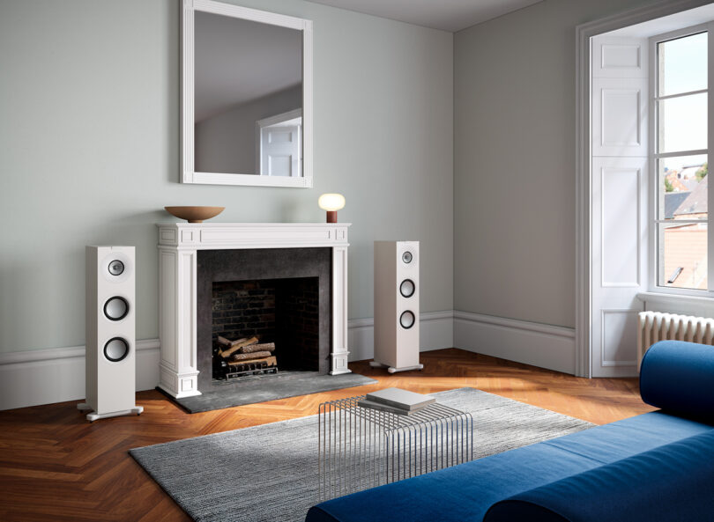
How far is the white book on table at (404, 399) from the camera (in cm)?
253.3
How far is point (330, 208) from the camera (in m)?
5.152
